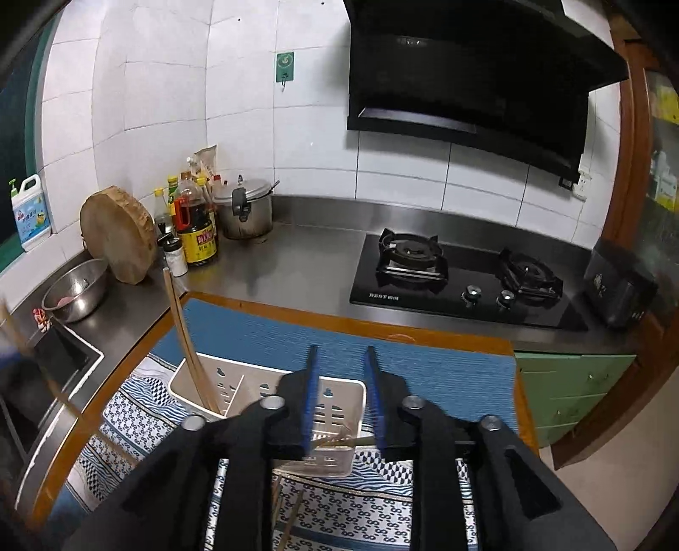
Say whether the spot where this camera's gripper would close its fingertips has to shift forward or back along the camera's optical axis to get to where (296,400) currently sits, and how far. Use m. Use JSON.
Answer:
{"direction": "back", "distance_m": 0.047}

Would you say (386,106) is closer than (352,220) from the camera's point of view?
Yes

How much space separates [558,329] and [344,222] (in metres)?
0.832

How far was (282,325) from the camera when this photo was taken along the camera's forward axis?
485 mm

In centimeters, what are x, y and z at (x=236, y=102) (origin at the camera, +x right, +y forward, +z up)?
(-40.7, 79.0, 74.2)

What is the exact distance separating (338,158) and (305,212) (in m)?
0.247

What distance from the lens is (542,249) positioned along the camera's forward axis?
0.836 meters

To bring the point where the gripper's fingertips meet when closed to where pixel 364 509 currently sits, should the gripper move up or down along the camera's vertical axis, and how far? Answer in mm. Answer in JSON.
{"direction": "down", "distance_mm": 228}

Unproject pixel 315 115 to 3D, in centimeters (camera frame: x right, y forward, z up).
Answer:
(-8.2, 78.9, 62.3)

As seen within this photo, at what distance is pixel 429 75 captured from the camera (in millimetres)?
577

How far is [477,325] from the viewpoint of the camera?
554mm

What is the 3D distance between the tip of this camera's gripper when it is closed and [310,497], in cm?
24.8

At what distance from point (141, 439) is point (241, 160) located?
3.321 ft

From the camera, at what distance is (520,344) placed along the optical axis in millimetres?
510

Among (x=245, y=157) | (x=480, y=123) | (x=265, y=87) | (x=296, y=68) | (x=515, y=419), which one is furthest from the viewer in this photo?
(x=245, y=157)

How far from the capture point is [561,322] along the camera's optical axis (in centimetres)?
55.2

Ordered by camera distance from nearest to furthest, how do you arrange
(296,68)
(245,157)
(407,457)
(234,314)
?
(407,457)
(234,314)
(296,68)
(245,157)

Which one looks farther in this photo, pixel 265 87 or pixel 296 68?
pixel 265 87

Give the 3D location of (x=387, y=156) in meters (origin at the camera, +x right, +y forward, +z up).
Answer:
(0.175, 0.834, 0.467)

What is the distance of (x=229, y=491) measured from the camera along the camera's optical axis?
43mm

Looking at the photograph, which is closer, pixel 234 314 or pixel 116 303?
pixel 234 314

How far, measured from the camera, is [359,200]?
0.927m

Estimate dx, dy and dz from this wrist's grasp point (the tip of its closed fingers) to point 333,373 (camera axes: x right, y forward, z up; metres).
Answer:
(-0.008, 0.273, -0.099)

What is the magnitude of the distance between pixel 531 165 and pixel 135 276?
1.400m

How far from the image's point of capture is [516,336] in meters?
0.519

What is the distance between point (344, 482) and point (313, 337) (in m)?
0.261

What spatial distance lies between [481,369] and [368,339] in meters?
0.209
